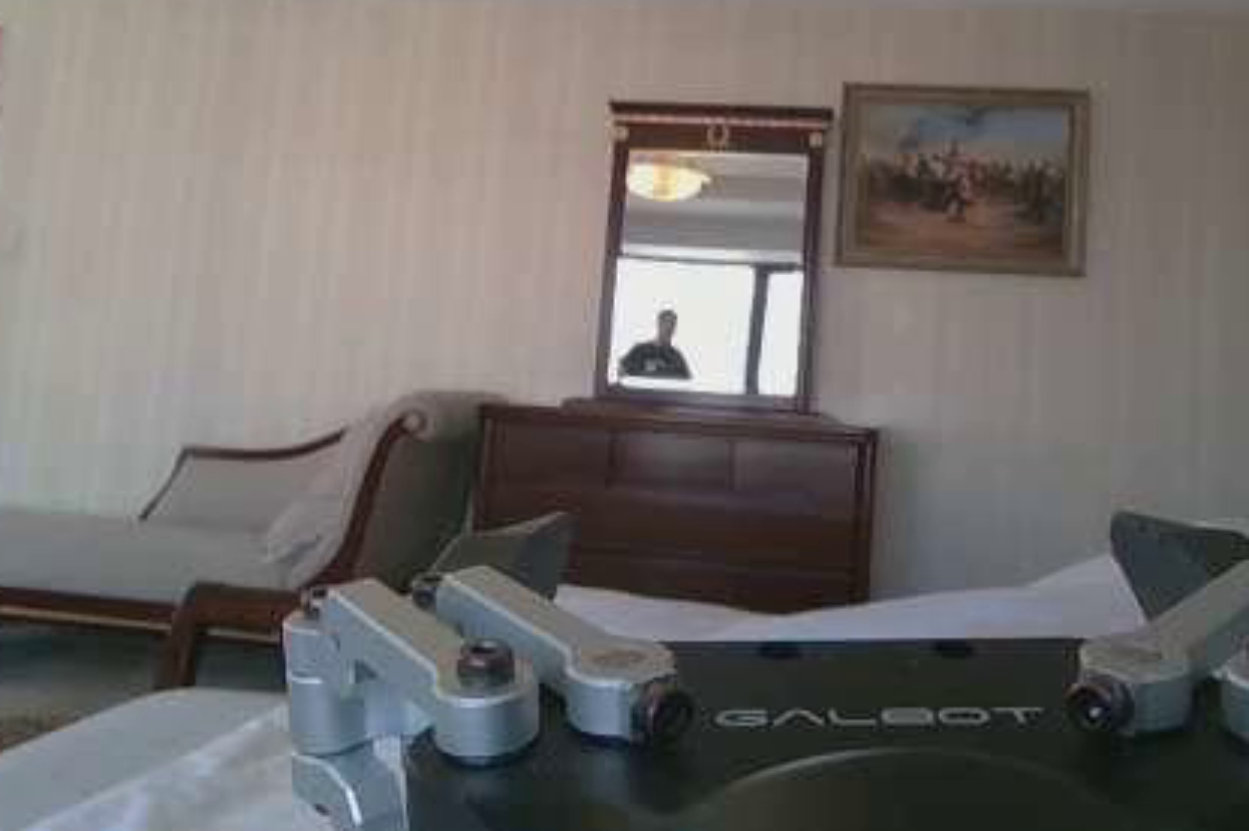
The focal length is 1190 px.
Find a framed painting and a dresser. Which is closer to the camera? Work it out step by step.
Framed painting: pixel (958, 176), depth ~ 387.3 cm
Dresser: pixel (702, 507), depth ~ 337.8 cm
Comparison: 337.8 < 387.3
Answer: dresser
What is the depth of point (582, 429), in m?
3.436
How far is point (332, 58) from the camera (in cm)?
415.6
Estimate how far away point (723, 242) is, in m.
3.898
